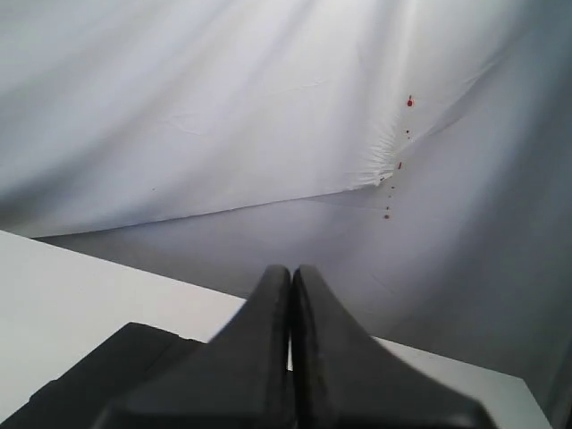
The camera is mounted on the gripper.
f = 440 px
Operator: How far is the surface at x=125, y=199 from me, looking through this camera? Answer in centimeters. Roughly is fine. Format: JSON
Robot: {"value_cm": 103}
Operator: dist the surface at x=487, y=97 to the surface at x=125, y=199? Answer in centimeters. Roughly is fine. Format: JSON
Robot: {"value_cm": 82}
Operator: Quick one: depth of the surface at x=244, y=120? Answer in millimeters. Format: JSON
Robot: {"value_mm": 957}
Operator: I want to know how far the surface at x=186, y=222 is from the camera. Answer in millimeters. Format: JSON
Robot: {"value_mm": 1028}
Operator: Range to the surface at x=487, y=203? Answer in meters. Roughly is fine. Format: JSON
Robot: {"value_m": 0.94}
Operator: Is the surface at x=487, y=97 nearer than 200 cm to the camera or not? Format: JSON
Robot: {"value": true}
